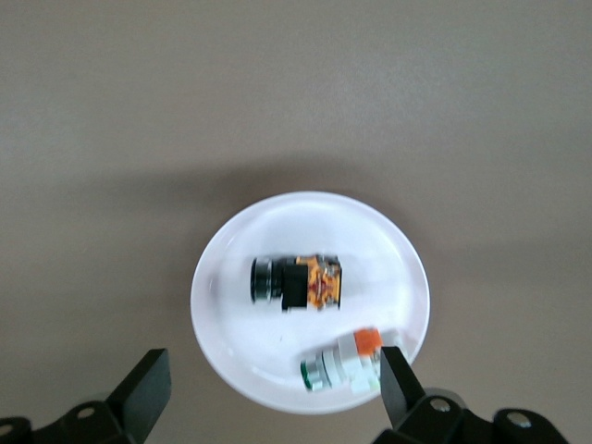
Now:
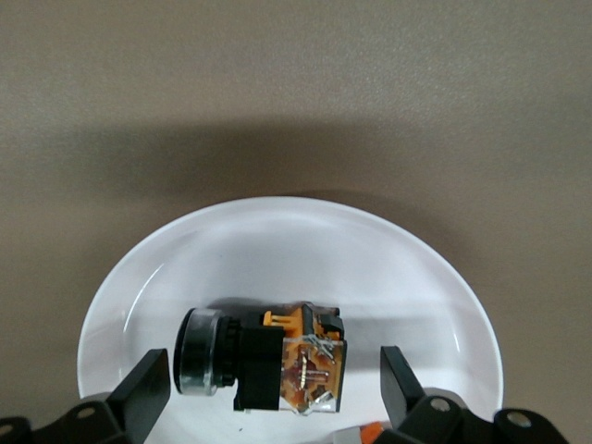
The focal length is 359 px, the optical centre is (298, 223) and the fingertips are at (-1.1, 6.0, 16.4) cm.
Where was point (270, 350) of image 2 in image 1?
[300, 274]
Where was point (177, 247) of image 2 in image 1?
[243, 226]
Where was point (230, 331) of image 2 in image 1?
[279, 268]
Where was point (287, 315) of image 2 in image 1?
[308, 258]
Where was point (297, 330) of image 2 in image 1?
[315, 264]
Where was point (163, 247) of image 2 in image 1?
[237, 225]
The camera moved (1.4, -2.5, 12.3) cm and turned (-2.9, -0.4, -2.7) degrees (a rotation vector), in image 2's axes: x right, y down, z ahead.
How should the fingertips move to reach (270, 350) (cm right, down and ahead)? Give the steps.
Same point in image 1: (300, 274)
Lens distortion: small
Without the rotation = (300, 274) rotated by (2.9, 0.4, 2.7) degrees = (301, 256)
Disparity in y = 256 − 350 = -94 px
Pixels from centre = 256 − 223 = 33 px
Depth = (focal length × move down − pixels from centre × move ahead) ÷ disparity = (359 × (-2.5) − 33 × 12.3) ÷ (-94) = (-897.5 − 405.9) ÷ (-94) = -1303.4 ÷ (-94) = 13.9 cm
Right of the camera = (x − centre x) × depth ÷ focal length = (270 − 298) × 13.9 ÷ 359 = -1.1 cm
Down from the camera = (y − centre y) × depth ÷ focal length = (350 − 223) × 13.9 ÷ 359 = 4.9 cm
From the fingertips = (right, down, depth) − fingertips = (-1.1, 4.9, 13.9) − (-1.1, 6.0, 16.4) = (0.0, -1.1, -2.5) cm
Between the fingers? maybe
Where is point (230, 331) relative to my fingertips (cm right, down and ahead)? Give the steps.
Same point in image 1: (279, 268)
Lens distortion: small
Without the rotation = (279, 268) rotated by (2.9, 0.4, 2.7) degrees = (280, 249)
Disparity in y = 249 − 331 = -82 px
Pixels from centre = 249 − 223 = 26 px
Depth = (focal length × move down − pixels from centre × move ahead) ÷ disparity = (359 × (-2.5) − 26 × 12.3) ÷ (-82) = (-897.5 − 319.8) ÷ (-82) = -1217.3 ÷ (-82) = 14.8 cm
Right of the camera = (x − centre x) × depth ÷ focal length = (230 − 298) × 14.8 ÷ 359 = -2.8 cm
Down from the camera = (y − centre y) × depth ÷ focal length = (331 − 223) × 14.8 ÷ 359 = 4.5 cm
From the fingertips = (right, down, depth) − fingertips = (-2.8, 4.5, 14.8) − (-1.1, 6.0, 16.4) = (-1.7, -1.5, -1.6) cm
Between the fingers? maybe
